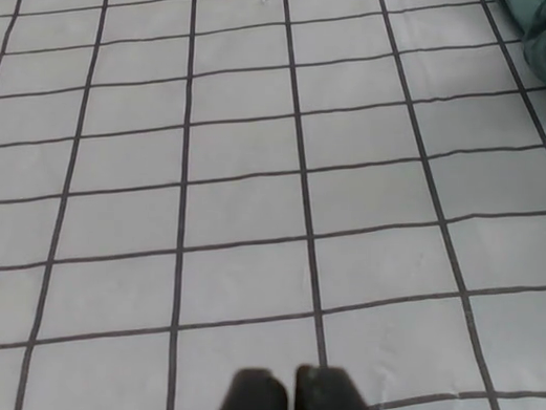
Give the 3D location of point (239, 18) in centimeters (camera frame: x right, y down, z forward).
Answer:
(-1.7, -9.4, 47.5)

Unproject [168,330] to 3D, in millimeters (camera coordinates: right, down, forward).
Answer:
(-35, 42, 313)

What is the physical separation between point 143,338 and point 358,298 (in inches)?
2.86

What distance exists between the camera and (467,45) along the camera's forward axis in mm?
430

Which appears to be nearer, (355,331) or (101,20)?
(355,331)

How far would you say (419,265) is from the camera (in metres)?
0.32

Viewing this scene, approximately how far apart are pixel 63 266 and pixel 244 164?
0.08 m

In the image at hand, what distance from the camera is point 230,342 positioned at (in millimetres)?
307

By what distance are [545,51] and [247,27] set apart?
0.16 meters

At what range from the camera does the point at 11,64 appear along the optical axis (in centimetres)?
46.3

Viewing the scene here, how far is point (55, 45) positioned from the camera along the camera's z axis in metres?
0.47

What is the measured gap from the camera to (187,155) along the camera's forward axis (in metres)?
0.39

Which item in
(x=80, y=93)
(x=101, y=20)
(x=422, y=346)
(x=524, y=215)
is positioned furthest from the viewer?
(x=101, y=20)

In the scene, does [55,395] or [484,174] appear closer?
[55,395]

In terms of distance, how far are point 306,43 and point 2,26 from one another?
0.542 feet

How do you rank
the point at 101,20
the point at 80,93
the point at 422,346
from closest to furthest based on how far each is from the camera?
the point at 422,346
the point at 80,93
the point at 101,20

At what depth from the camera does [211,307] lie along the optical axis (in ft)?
1.05

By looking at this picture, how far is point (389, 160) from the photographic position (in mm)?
371

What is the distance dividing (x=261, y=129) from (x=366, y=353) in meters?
0.13

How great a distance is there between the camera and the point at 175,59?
17.77 inches

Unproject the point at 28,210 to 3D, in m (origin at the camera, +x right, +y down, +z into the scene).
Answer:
(-0.096, 0.002, 0.373)

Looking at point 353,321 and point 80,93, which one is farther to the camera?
point 80,93

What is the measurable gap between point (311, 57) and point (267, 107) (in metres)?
0.04
